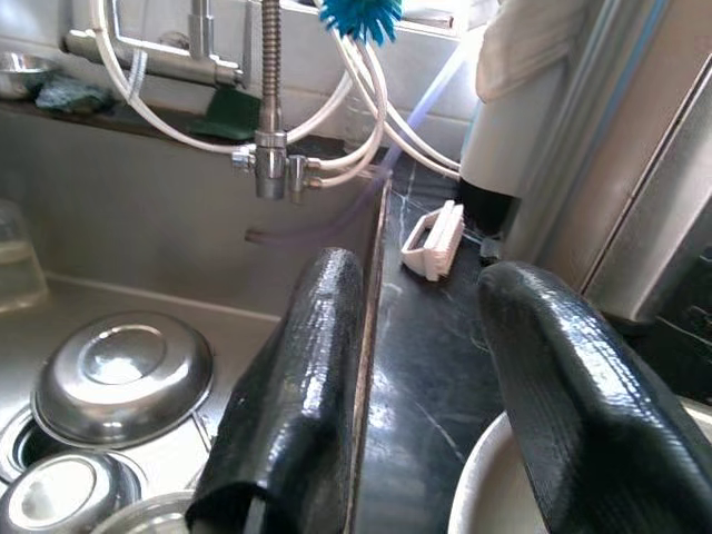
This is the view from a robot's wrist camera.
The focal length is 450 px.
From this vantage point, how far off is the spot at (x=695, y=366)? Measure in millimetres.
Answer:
about 283 mm
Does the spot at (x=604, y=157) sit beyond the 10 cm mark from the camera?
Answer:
yes
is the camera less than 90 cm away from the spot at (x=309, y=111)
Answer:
yes
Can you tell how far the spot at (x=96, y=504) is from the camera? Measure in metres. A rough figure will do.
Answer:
about 0.35 m
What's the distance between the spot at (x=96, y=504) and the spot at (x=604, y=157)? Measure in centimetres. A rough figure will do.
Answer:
about 44 cm
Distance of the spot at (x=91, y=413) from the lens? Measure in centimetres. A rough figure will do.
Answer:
about 43 cm
